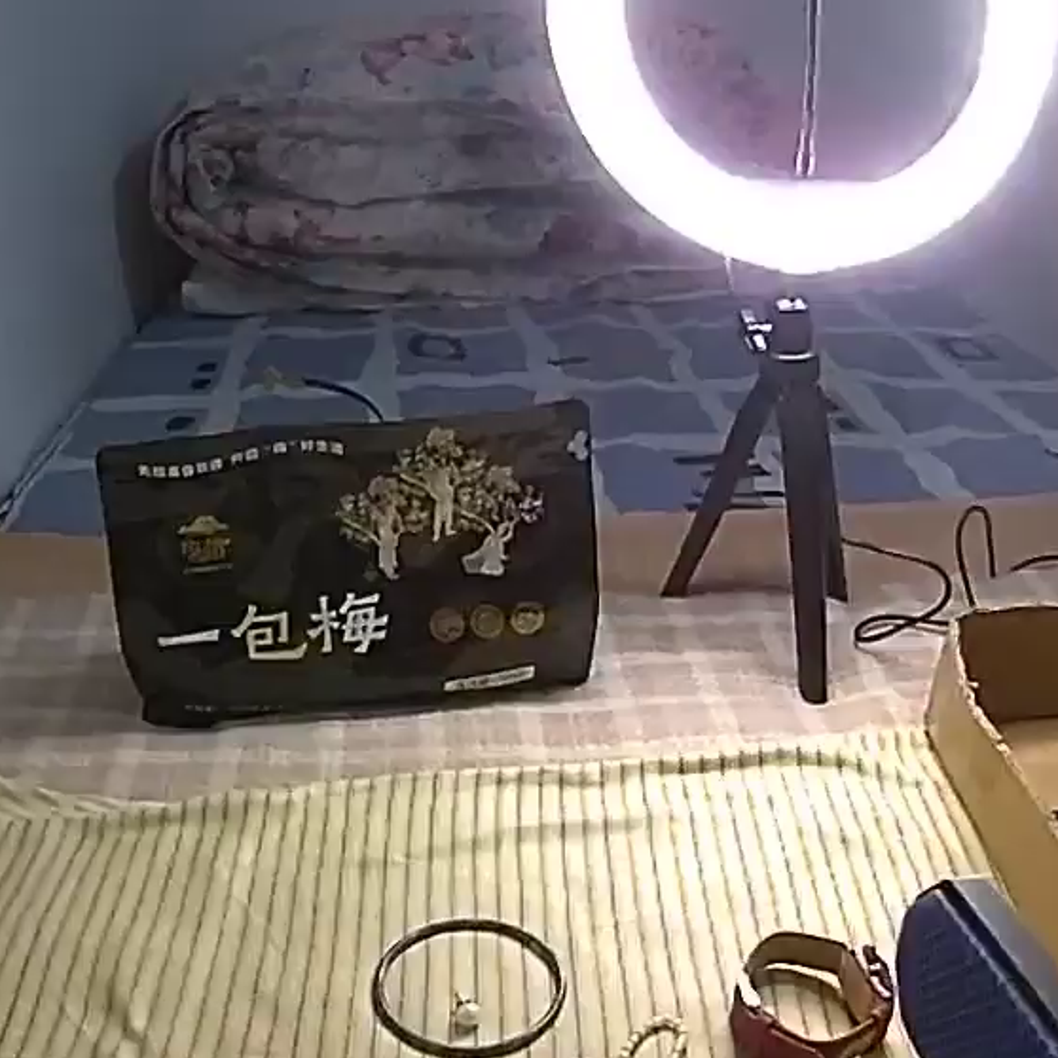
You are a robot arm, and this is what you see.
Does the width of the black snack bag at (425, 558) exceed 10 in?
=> No
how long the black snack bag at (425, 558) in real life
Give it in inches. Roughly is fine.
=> 9 in
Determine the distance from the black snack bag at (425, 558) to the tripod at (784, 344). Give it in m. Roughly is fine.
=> 0.21 m
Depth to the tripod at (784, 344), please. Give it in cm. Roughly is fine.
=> 57 cm
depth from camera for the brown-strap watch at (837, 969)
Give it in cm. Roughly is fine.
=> 40 cm
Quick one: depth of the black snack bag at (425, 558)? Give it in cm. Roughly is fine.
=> 57 cm
